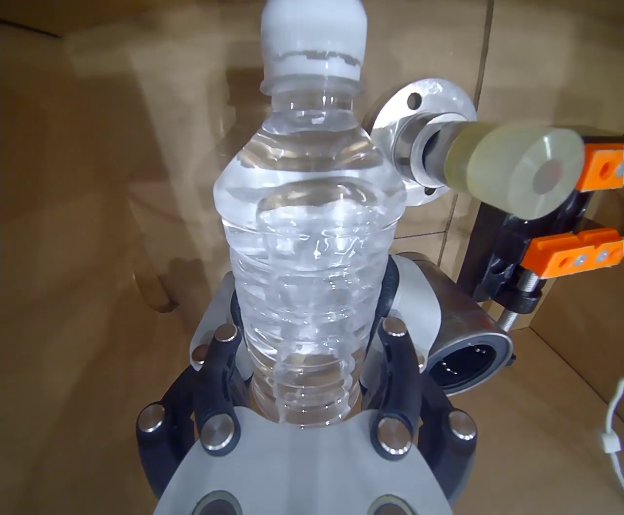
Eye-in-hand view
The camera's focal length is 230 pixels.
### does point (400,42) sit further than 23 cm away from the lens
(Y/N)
N

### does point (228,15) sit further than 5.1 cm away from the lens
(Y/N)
Y

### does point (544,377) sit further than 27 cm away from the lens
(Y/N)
N

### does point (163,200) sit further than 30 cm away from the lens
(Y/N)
N

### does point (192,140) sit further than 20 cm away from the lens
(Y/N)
N

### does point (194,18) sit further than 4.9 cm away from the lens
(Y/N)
Y

